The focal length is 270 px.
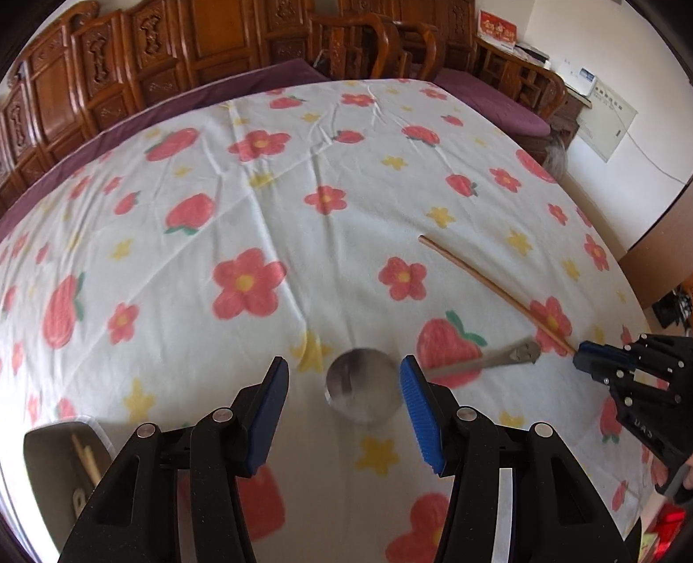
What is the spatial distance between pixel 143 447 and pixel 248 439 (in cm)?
3.5

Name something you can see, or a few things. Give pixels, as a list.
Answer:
- tray [50, 470]

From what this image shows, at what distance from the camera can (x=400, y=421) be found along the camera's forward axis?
0.462ft

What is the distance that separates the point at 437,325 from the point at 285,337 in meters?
0.10

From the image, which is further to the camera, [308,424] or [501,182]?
[501,182]

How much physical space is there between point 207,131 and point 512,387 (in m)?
0.42

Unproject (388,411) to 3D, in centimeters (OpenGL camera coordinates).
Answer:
(2.4, -7.5, -14.3)

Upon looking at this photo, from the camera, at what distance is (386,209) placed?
0.22 metres

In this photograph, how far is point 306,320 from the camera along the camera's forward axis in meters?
0.17

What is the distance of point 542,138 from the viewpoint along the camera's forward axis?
28.87 inches

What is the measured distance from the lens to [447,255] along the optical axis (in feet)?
0.67

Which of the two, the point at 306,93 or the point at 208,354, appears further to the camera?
the point at 306,93

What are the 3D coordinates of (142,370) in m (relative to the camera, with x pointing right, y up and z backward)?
(-0.139, -0.059, -0.140)

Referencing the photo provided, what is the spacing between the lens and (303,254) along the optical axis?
0.19m

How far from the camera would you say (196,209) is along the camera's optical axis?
0.21m

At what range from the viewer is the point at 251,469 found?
6.1 centimetres

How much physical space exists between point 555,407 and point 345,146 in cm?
31.3

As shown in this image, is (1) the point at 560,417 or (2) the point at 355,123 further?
(2) the point at 355,123
